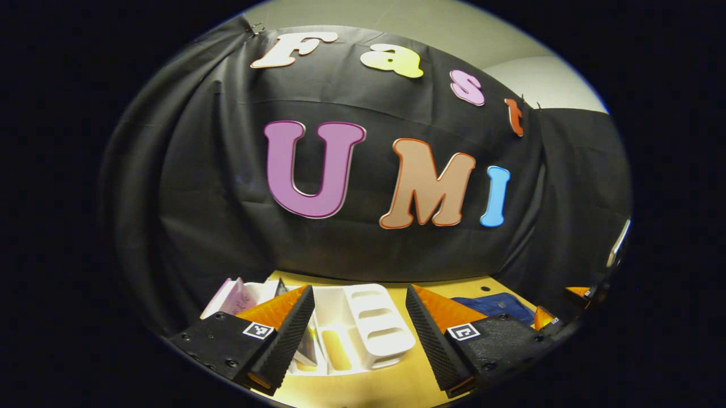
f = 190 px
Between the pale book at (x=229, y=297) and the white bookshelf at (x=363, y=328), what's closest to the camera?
the pale book
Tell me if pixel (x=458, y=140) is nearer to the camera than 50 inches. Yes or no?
yes
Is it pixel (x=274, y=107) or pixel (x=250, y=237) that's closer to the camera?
pixel (x=274, y=107)
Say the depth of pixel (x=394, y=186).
21 inches
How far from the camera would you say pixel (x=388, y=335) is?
11 inches
